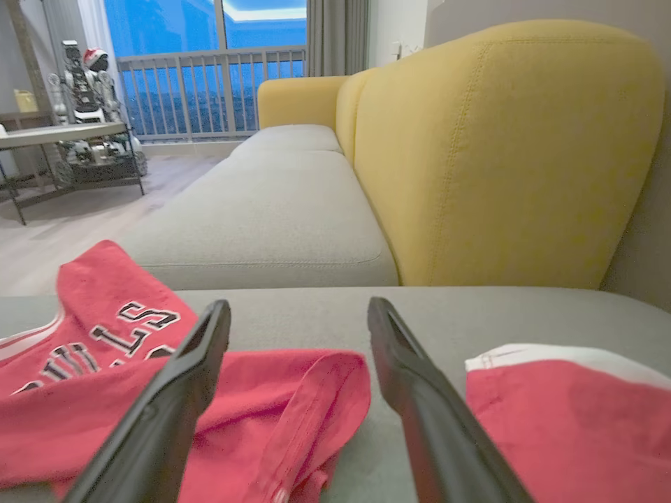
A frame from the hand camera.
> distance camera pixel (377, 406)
About 10.2 in.
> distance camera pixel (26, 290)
About 42.4 in.
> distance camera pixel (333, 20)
About 111.3 in.
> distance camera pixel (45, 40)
About 101.5 in.
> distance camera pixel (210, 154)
About 125.2 in.
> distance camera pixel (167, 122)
About 128.5 in.
